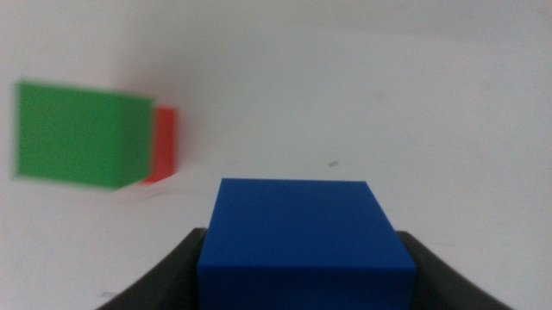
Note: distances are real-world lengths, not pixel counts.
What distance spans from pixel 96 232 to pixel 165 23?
0.525 feet

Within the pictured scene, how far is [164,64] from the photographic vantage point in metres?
0.280

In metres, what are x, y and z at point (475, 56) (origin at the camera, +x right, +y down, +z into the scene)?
(0.147, -0.072, 0.279)

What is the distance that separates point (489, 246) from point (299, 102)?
17.4 centimetres

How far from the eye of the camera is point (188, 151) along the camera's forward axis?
0.283 meters

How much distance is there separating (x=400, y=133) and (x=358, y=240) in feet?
0.617

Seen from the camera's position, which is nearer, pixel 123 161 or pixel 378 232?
pixel 378 232

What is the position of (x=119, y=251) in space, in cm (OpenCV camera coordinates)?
(-11.1, 6.9, 28.8)

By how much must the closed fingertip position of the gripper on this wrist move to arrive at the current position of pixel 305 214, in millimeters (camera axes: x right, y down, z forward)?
(4, -13, 6)

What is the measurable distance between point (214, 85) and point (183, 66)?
26mm

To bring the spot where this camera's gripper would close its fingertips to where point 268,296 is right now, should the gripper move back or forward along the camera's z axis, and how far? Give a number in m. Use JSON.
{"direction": "back", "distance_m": 0.019}

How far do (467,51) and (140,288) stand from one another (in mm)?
279

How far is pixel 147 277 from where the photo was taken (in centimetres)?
8.7

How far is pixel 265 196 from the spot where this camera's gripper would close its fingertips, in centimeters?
2.6

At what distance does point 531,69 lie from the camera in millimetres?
280

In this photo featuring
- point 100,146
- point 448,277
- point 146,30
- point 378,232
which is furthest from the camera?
point 146,30

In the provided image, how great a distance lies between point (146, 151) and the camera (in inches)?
8.93

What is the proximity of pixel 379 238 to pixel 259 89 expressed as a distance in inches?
7.38

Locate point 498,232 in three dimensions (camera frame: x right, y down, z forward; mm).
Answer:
(166, 55, 285)

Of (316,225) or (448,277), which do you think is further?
(316,225)

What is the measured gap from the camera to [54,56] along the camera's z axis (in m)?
0.280

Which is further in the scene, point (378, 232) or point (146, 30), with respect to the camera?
point (146, 30)

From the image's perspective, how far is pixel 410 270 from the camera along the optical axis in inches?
3.78

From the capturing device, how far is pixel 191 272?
0.097 metres

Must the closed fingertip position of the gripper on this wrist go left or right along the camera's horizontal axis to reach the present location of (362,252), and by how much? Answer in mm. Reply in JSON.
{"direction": "right", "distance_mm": 18}

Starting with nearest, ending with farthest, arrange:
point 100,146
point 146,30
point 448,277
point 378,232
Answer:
point 448,277, point 378,232, point 100,146, point 146,30

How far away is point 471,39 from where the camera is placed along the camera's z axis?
0.279m
